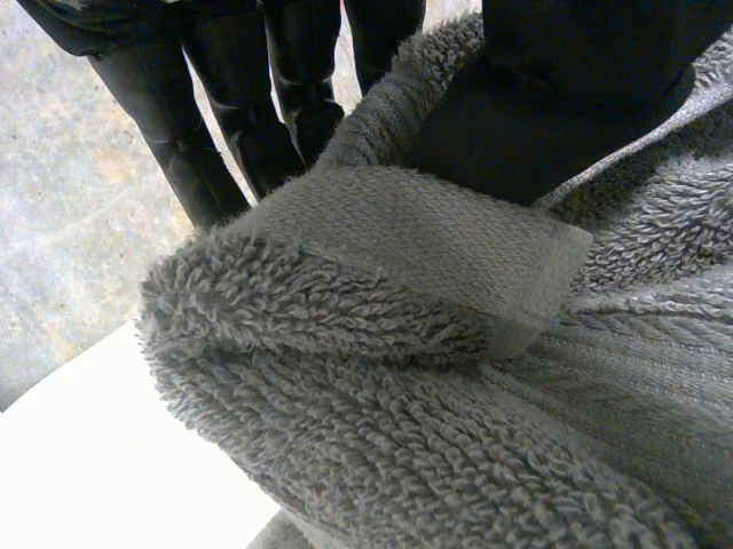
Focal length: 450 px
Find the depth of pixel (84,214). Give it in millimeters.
486 millimeters

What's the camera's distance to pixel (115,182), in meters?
0.489 meters

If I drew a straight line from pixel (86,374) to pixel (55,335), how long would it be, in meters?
0.103 meters

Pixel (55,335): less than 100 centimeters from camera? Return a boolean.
True

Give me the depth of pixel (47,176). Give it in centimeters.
46.7 centimeters

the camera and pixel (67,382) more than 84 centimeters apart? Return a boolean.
False

